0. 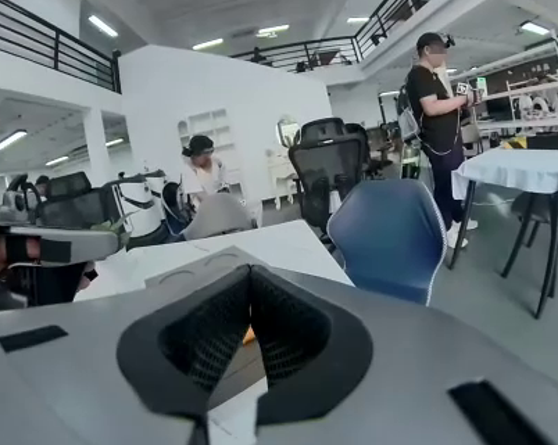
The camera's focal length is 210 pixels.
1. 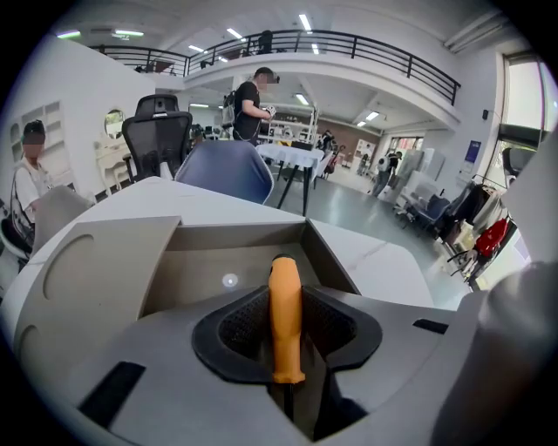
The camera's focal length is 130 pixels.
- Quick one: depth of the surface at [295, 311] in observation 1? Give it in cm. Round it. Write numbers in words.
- eight centimetres
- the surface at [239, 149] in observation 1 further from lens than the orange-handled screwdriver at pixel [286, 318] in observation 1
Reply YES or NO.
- YES
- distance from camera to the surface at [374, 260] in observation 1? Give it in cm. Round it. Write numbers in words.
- seventeen centimetres
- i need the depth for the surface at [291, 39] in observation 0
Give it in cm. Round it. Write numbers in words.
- five hundred eighty-seven centimetres
